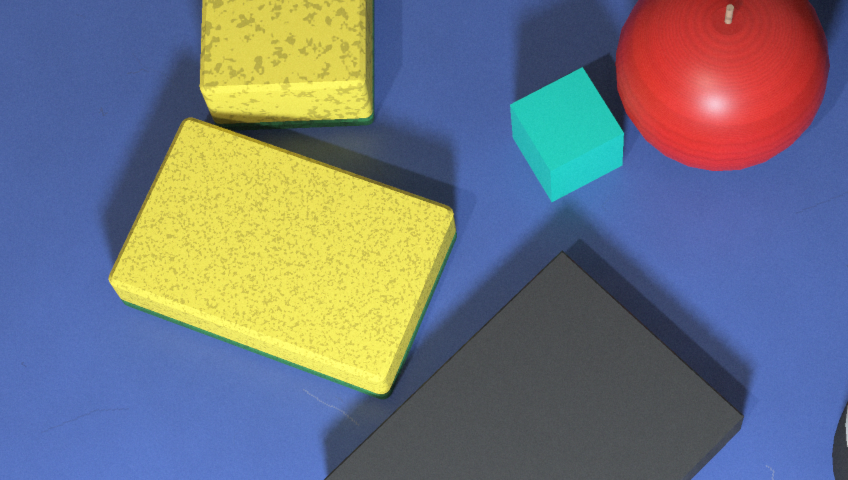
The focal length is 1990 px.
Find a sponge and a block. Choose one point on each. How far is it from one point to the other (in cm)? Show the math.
Sponge: pixel (285, 257), depth ≈ 72.2 cm
Block: pixel (567, 134), depth ≈ 72.5 cm
Difference across the image ≈ 11.2 cm
Depth difference = 72.5 − 72.2 = 0.3 cm
Straight-line distance = √(difference across the image² + depth difference²) = √(11.2² + 0.3²) = 11.2 cm
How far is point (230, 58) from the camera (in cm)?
73.9
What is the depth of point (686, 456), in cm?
69.0
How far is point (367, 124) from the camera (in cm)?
76.5
